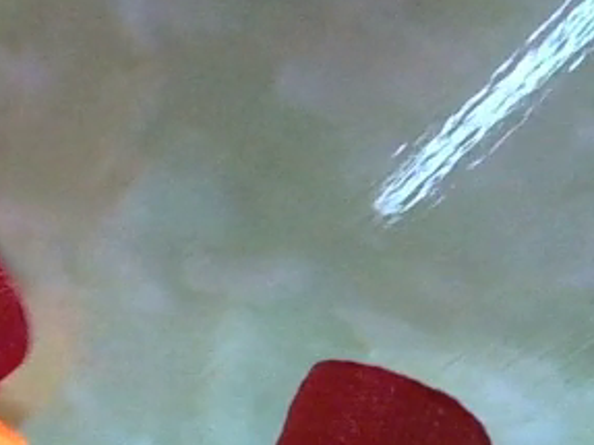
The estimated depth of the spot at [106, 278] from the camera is 171 mm.
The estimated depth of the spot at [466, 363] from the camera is 167 mm.
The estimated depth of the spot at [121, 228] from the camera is 159 mm.
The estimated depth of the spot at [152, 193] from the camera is 152 mm.
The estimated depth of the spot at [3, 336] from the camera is 187 mm.
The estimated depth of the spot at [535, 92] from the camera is 121 mm.
